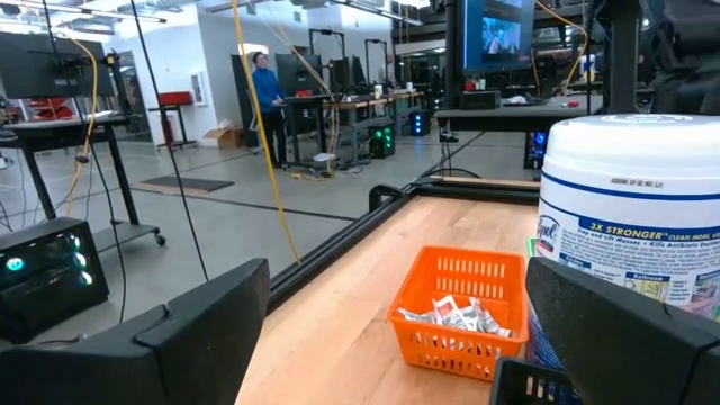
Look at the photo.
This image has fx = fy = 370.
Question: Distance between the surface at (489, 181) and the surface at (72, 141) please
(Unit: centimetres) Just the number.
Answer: 204.6

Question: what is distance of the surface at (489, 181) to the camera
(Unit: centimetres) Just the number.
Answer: 77.6

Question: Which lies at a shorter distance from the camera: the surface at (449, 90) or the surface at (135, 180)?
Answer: surface at (449, 90)

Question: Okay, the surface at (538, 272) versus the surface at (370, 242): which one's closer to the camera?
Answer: surface at (538, 272)

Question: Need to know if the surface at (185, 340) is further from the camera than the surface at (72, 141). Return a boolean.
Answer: false

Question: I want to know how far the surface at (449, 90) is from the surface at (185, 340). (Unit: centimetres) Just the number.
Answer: 87.6

